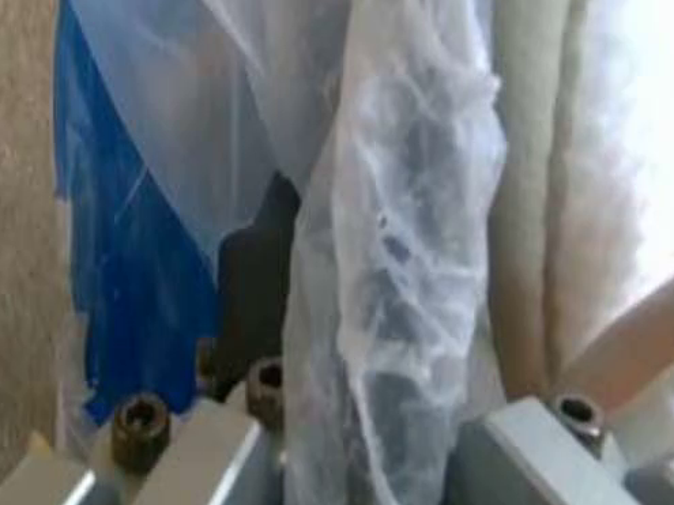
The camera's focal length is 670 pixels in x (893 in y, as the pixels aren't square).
<question>Please tell me the depth of the surface at (298, 428) as seen from the camera.</question>
<answer>9.5 centimetres</answer>
<question>Would you say the surface at (407, 120) or the surface at (300, 61) is farther from the camera?</question>
<answer>The surface at (300, 61)</answer>
<question>What's the distance from my viewpoint to the surface at (262, 361)?</question>
<answer>11.1 centimetres</answer>
<question>Is the surface at (29, 139) set back farther from the camera than the surface at (523, 428)?</question>
<answer>Yes</answer>
<question>Tell me the distance from the camera to the surface at (307, 426).</question>
<answer>9.5 centimetres</answer>
<question>So how far is the surface at (300, 61) from the surface at (262, 361)?</question>
<answer>4.1 centimetres</answer>
